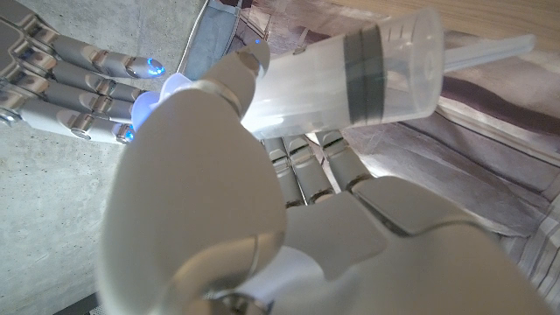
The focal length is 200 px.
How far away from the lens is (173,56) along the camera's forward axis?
80.7 cm

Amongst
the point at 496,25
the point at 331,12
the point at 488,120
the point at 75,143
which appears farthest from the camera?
the point at 75,143

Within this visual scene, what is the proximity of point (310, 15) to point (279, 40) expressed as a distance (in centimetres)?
11.7

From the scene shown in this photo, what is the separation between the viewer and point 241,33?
2.330ft

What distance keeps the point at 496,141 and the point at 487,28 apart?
0.188m

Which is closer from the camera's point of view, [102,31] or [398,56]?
[398,56]

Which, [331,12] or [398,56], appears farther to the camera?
[331,12]

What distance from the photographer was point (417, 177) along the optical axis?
1.327 feet

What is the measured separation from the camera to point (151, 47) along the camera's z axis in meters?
0.746

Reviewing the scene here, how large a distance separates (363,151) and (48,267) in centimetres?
128.7

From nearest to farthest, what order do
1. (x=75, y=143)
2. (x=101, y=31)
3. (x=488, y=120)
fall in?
1. (x=488, y=120)
2. (x=101, y=31)
3. (x=75, y=143)

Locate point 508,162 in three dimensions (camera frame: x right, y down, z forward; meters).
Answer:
(0.441, 0.001, 0.371)

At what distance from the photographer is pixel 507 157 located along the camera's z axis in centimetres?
37.1

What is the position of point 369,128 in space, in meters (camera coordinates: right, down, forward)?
(0.215, -0.071, 0.448)

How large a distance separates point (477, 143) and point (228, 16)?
814mm

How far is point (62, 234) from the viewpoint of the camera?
80.9 centimetres

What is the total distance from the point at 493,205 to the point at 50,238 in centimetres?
138.5

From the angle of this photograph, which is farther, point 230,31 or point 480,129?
point 230,31

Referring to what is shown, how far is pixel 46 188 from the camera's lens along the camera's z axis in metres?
0.700

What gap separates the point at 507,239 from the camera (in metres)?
0.365

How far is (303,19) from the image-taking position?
552mm

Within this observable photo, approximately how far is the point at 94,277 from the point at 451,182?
1.548 meters

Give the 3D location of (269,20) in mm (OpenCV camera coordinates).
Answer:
(-22, -430, 647)
